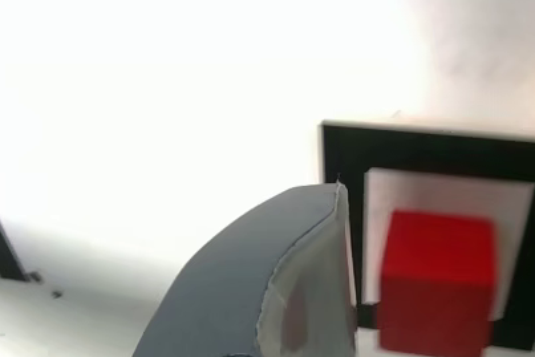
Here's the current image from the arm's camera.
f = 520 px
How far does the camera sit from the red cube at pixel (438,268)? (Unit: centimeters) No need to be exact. 18
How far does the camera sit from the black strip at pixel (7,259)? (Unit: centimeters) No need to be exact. 28
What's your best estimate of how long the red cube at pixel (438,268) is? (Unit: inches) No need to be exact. 2
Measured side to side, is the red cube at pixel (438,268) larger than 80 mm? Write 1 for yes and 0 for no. 0
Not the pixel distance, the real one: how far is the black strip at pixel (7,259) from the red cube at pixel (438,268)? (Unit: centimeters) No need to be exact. 23
